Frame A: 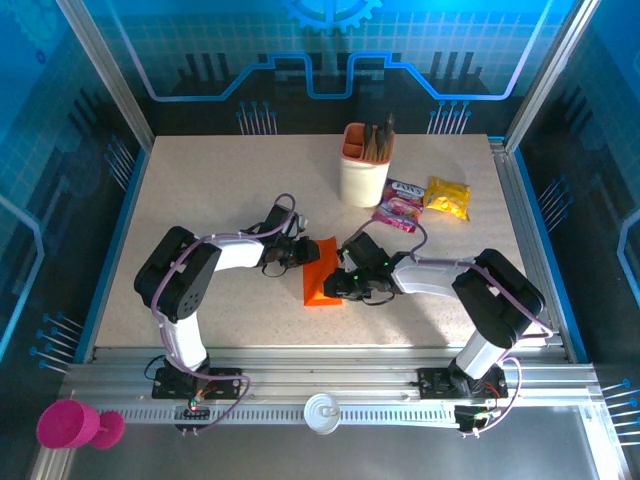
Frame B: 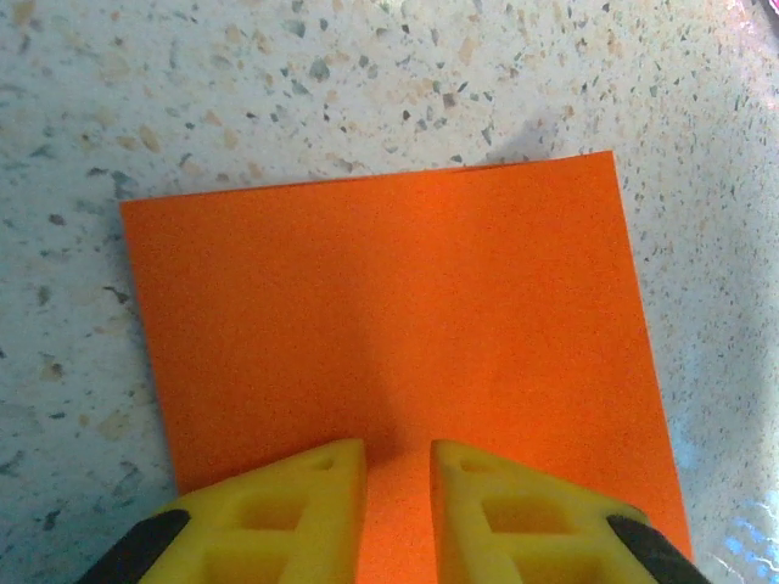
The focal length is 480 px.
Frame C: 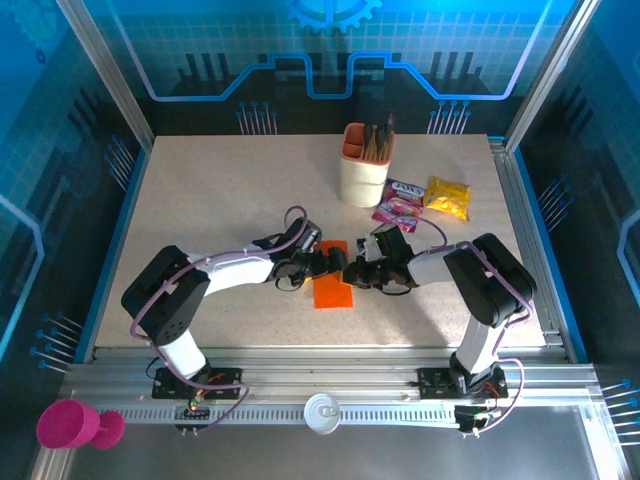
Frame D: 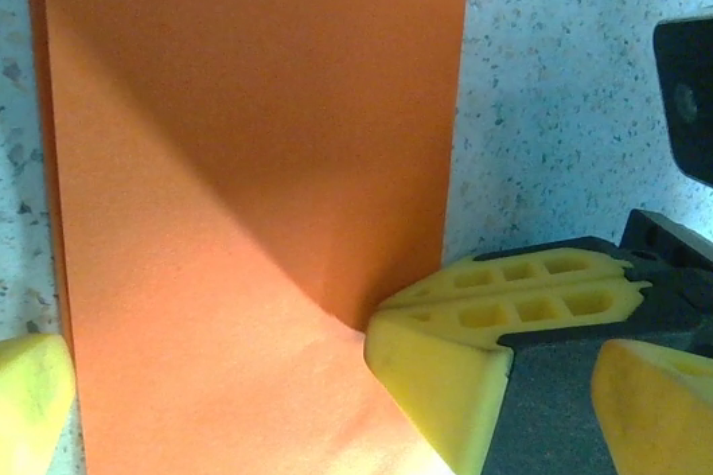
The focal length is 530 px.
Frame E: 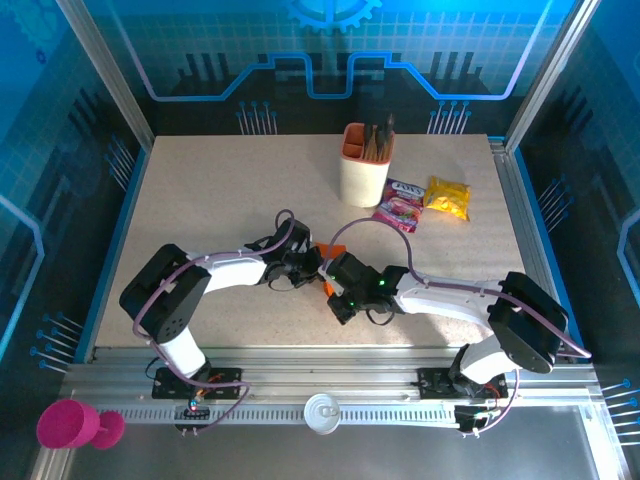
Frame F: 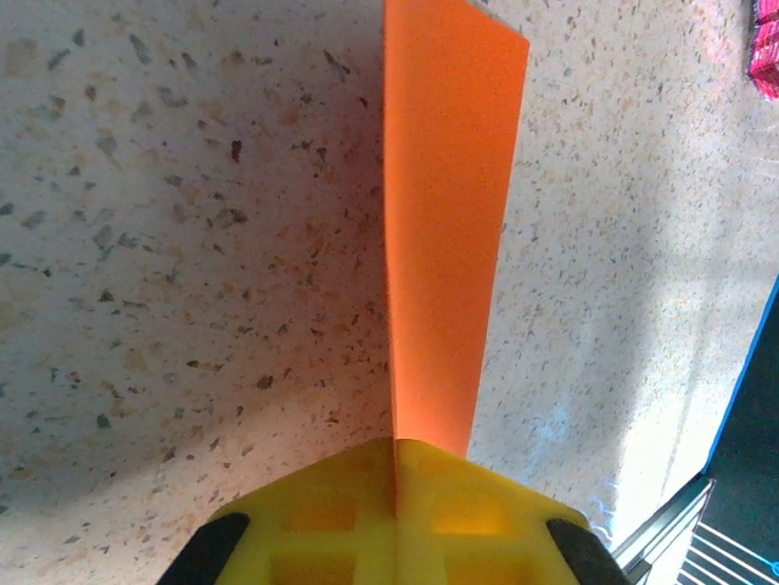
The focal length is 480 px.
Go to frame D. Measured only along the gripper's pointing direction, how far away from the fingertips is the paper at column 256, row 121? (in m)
0.038

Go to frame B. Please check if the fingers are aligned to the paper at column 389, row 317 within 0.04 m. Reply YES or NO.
YES

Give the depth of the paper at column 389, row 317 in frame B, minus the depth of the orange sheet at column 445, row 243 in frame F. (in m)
-0.036

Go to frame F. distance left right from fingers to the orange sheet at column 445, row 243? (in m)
0.013 to the right

